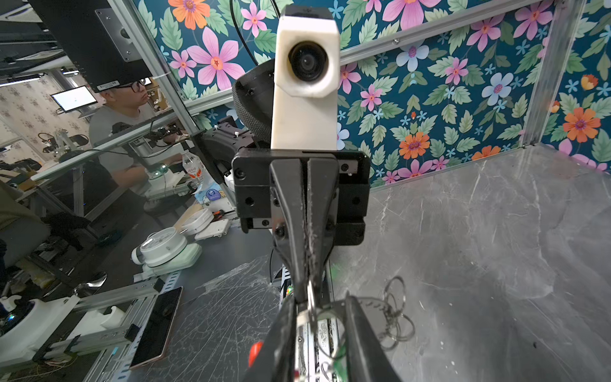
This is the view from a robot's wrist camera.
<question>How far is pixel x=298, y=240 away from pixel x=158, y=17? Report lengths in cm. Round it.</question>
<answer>66 cm</answer>
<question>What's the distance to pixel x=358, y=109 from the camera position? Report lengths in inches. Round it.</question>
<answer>26 in</answer>
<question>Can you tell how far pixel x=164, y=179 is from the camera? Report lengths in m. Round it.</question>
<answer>1.10 m</answer>
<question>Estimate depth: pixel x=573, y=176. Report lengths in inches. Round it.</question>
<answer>22 in</answer>
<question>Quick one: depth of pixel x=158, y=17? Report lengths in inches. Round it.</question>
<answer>20 in</answer>
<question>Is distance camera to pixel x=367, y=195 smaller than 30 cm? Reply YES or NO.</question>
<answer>YES</answer>
